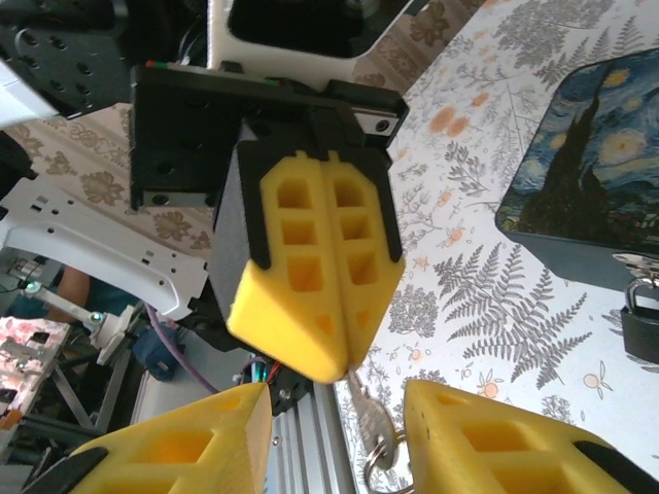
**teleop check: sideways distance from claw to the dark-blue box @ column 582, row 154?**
14.7 centimeters right or so.

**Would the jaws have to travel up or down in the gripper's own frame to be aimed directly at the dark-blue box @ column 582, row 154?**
Move the gripper up.

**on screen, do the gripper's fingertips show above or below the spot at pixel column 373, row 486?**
In the frame, the gripper's fingertips are above the spot at pixel column 373, row 486.

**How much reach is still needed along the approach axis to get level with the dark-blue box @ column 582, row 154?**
Approx. 16.5 centimeters.

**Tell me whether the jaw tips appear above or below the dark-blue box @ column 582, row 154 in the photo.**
The jaw tips appear below the dark-blue box @ column 582, row 154 in the photo.

